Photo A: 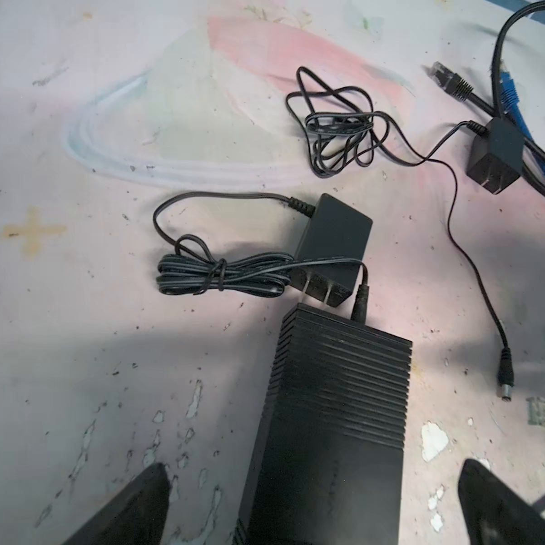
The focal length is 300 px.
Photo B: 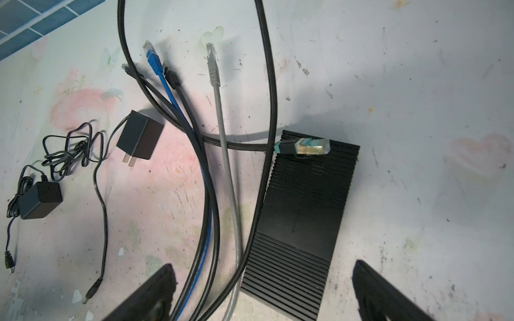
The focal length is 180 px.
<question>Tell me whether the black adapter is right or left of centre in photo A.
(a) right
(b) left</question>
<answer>a</answer>
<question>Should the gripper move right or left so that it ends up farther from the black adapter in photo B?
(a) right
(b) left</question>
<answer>a</answer>
